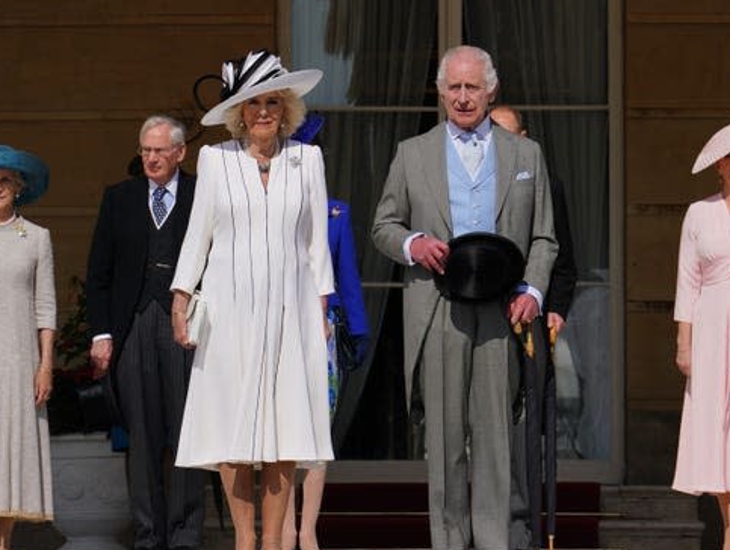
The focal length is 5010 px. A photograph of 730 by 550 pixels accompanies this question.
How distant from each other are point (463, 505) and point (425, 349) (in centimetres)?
53

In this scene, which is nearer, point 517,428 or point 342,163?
point 517,428

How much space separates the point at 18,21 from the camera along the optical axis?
24.3 metres

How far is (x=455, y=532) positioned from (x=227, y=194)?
51.7 inches

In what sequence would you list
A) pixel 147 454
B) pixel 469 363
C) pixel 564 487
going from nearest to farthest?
1. pixel 469 363
2. pixel 147 454
3. pixel 564 487

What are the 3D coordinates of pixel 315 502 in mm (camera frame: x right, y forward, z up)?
(-195, 19559, -888)

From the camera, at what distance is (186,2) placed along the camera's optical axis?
951 inches

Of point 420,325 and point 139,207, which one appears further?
point 139,207

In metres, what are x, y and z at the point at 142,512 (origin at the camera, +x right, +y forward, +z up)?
(-0.86, 19.40, -0.92)

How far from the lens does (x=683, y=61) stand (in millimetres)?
23952

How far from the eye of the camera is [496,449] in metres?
16.0

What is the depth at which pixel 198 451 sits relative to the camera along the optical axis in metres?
16.0

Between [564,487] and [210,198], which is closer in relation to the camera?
[210,198]

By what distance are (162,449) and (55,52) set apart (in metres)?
4.94

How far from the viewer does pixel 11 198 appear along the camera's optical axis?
19323mm

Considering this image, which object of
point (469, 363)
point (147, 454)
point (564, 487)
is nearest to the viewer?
point (469, 363)

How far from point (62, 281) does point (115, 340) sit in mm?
4354

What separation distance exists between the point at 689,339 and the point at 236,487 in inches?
127

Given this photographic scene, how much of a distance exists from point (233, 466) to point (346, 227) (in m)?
3.33

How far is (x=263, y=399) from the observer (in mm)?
15910

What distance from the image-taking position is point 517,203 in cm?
1625

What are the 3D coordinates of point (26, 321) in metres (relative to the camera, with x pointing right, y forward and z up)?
(-1.30, 19.25, -0.18)

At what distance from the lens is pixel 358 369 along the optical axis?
24419mm
